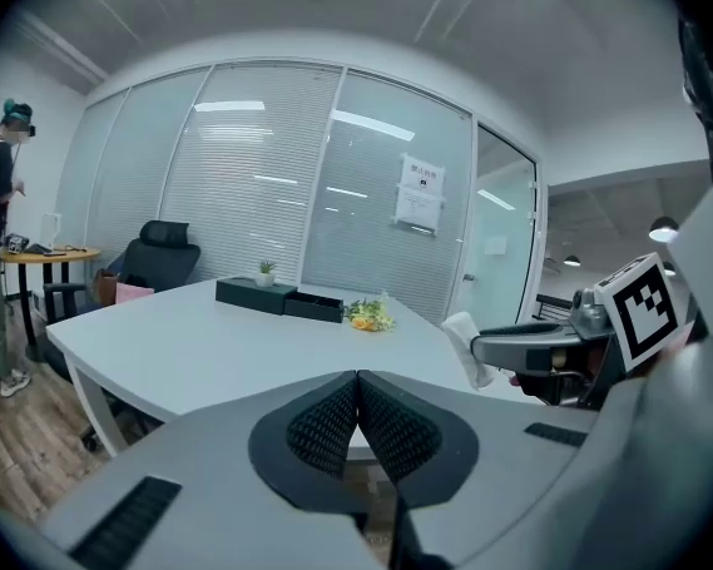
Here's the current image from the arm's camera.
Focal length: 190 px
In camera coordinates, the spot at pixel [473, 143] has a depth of 1.22 metres.
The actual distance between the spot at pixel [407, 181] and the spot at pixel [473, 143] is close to 0.79 metres.
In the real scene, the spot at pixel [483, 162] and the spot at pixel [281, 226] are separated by 1.84 metres, point to point.
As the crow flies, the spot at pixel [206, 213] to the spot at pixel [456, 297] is 1.90 metres.
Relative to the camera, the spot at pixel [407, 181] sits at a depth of 1.19 metres.
